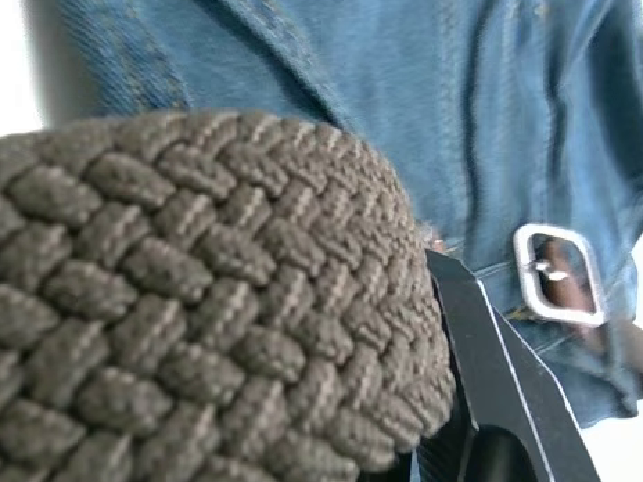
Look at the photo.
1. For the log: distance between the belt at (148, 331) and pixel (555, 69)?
26.1 cm
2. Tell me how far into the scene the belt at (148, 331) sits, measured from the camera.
5.0 cm
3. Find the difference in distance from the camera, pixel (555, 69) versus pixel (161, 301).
20.8 cm
